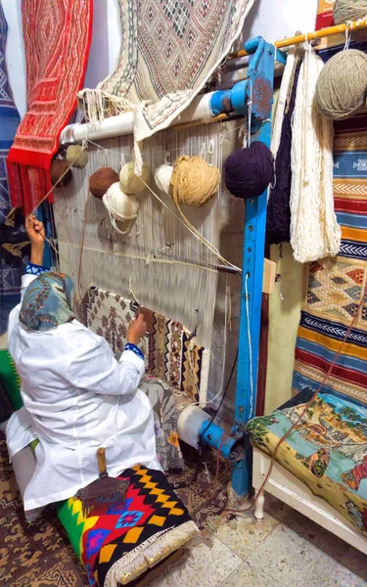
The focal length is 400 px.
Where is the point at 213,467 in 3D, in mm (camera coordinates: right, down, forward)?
(152, 872, 1985)

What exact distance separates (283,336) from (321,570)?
35.3 inches

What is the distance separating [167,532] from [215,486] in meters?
0.65

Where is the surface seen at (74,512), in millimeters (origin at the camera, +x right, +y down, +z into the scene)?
(-389, 784, 1417)

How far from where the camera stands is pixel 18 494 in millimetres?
1884

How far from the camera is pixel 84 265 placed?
7.85 feet

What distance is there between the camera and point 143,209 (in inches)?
71.6

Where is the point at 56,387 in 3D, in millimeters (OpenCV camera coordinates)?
(-453, 336, 1407)

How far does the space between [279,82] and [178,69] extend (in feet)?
1.30

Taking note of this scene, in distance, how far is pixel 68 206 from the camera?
2.44m

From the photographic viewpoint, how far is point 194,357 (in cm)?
170

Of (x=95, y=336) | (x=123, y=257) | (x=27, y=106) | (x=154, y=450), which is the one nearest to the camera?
(x=95, y=336)

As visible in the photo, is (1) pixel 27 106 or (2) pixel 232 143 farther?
(1) pixel 27 106

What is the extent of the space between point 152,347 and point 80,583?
0.97m

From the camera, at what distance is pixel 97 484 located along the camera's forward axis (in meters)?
1.47

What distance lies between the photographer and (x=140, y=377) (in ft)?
5.35

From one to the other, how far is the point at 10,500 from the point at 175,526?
0.99 meters

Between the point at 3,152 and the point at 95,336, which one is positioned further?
the point at 3,152

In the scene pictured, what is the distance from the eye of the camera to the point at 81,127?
193 centimetres

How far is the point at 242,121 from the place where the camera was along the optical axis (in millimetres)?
1465

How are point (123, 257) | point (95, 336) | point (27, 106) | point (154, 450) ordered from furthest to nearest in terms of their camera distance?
point (27, 106) → point (123, 257) → point (154, 450) → point (95, 336)

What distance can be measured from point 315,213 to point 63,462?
1307 millimetres
